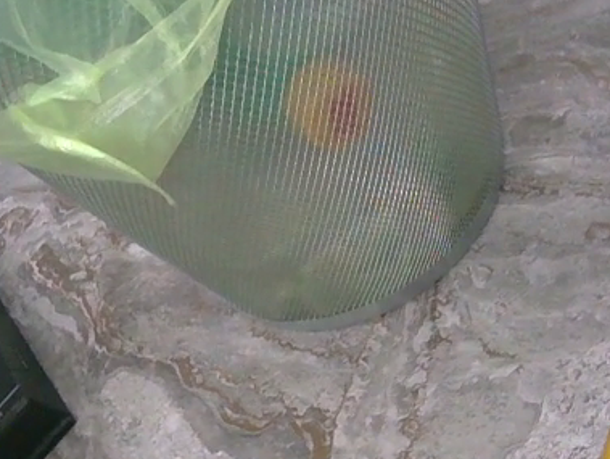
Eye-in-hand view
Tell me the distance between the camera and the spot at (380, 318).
34.6 cm
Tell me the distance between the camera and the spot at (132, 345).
41.0 cm
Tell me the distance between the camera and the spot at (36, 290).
48.1 cm
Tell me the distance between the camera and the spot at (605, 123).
34.8 cm
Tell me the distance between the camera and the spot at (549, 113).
36.7 cm
